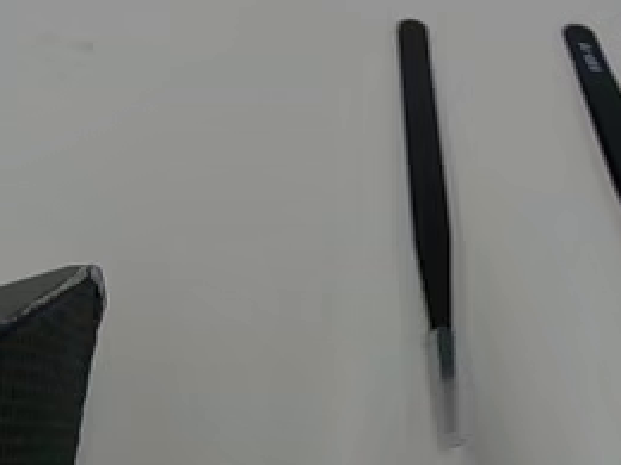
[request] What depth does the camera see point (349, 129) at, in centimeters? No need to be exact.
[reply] ~22 cm
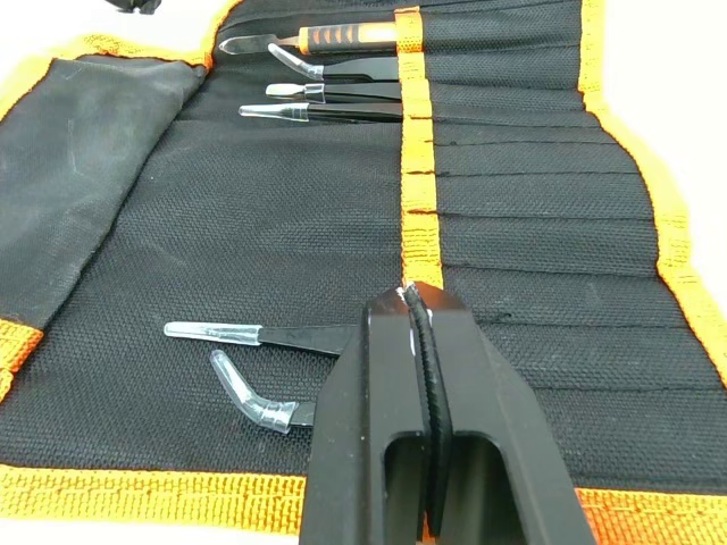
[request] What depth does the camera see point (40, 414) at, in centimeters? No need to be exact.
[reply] ~9 cm
